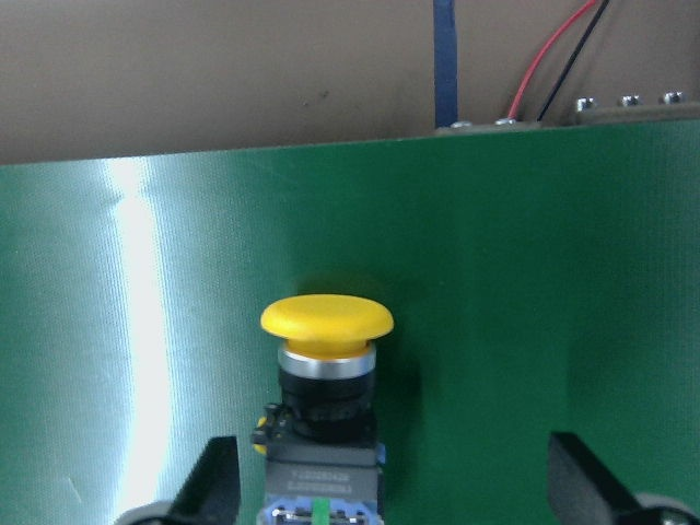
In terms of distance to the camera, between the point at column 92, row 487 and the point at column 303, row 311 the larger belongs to the point at column 92, row 487.
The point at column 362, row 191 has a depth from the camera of 16.8 cm.
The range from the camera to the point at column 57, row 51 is 23.5 cm.
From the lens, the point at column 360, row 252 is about 17.1 cm away.
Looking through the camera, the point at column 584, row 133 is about 16.2 cm away.
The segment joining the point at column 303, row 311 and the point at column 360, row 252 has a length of 2.9 cm.
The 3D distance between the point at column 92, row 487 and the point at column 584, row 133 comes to 21.1 cm.
